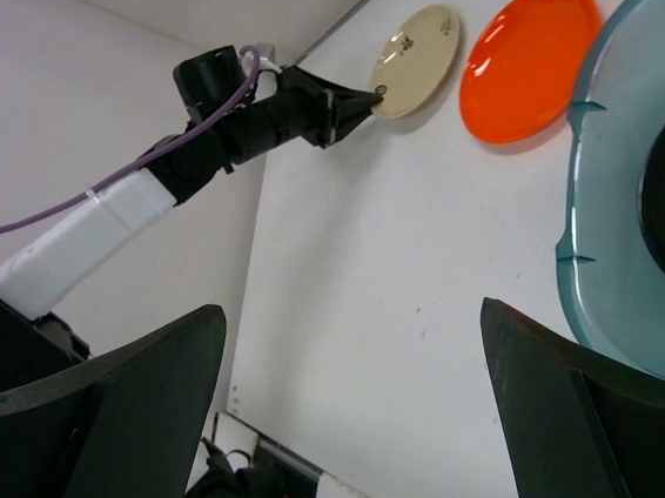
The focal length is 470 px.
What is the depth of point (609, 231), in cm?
28.2
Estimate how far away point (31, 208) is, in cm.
77.8
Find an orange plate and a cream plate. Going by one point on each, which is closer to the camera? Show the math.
Orange plate: at (526, 56), depth ≈ 43.0 cm
Cream plate: at (415, 62), depth ≈ 58.0 cm
Compare the depths: 43.0 < 58.0
Closer: orange plate
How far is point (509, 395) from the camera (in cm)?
12.0
